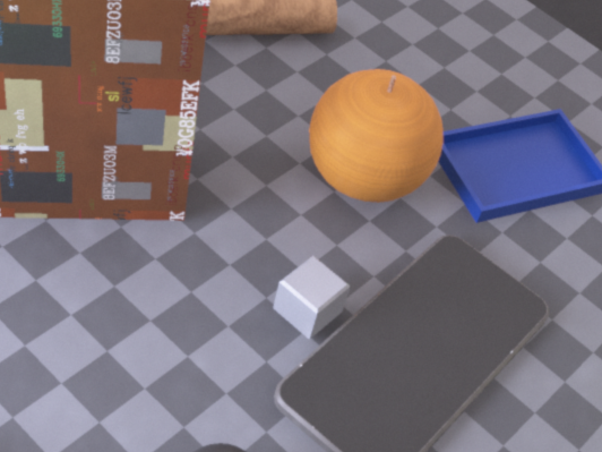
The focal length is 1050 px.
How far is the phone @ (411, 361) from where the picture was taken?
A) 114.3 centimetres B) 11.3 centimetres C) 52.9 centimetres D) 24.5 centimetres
C
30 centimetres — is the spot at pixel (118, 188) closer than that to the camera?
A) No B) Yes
A
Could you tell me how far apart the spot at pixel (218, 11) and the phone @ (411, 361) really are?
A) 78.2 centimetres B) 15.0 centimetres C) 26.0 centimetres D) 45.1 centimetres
C
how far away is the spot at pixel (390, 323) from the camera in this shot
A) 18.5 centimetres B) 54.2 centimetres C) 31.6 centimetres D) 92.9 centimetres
B
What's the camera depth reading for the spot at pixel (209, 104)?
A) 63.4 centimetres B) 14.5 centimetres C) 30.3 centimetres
A
